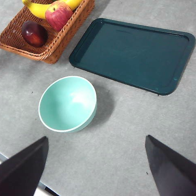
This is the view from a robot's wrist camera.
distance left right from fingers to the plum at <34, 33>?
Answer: The TCP must translate sideways to align with the plum at <34, 33>, by 6.4 in to the left.
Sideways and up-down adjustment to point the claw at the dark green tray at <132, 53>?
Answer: The lateral and vertical move bringing the gripper in line with the dark green tray at <132, 53> is 3.3 in to the right and 0.4 in up.
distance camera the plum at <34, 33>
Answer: The distance from the camera to the plum at <34, 33> comes out to 19.0 in.
